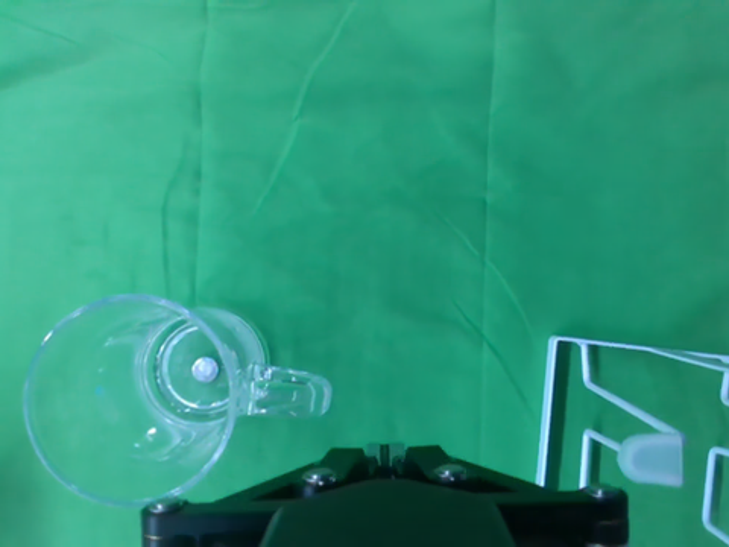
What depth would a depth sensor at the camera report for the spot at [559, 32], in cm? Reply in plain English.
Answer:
42.2 cm, roughly.
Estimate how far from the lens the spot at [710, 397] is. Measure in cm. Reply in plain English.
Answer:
I'd say 41.7 cm.
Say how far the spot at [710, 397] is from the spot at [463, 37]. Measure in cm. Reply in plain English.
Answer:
Around 27.0 cm, point to point.
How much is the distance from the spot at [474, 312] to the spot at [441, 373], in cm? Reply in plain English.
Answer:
4.3 cm or so.
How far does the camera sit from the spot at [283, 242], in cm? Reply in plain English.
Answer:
Estimated at 42.9 cm.
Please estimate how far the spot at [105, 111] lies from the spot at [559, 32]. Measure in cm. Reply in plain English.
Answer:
About 28.6 cm.
